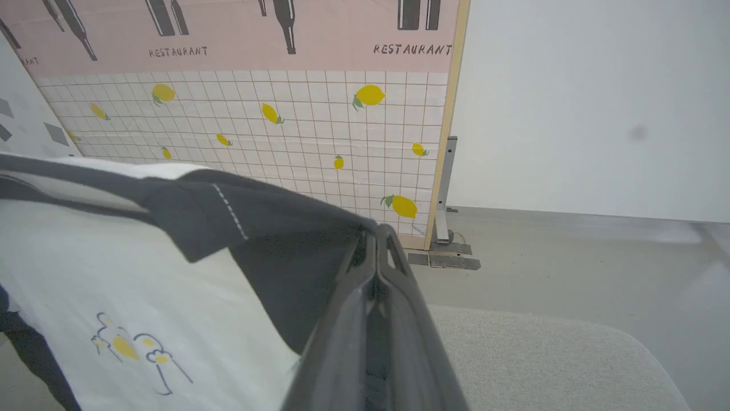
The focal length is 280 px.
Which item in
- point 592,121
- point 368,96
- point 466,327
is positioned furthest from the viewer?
point 592,121

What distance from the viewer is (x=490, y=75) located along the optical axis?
78.5cm

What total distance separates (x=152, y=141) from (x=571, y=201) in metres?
1.453

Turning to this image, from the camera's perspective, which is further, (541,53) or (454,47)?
(541,53)

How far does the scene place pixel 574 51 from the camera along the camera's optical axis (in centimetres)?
71.6

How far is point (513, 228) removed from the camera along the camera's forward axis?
1068 mm

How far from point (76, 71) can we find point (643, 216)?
191.6 cm

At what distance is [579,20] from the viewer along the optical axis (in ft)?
2.207

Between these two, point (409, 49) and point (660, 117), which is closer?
point (409, 49)

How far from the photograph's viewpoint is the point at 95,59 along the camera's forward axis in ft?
2.431

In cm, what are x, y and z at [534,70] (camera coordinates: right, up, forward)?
(46.8, 36.7, 75.9)

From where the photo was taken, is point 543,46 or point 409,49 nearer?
point 409,49

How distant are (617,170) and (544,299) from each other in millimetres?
495

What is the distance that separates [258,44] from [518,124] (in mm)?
763

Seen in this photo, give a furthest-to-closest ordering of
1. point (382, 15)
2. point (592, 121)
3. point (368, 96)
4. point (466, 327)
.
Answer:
point (592, 121) → point (368, 96) → point (382, 15) → point (466, 327)

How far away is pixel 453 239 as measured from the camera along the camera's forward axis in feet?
3.392

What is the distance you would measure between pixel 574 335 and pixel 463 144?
2.116 feet

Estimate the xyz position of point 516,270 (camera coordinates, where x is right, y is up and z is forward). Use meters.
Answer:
(0.505, -0.222, 0.926)

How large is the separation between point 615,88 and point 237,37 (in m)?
1.004

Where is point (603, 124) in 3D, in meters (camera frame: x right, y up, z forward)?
(0.715, 0.238, 0.815)

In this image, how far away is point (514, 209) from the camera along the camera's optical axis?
1.059m

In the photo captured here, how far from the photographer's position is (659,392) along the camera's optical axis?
0.360m

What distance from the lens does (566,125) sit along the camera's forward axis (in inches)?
32.93
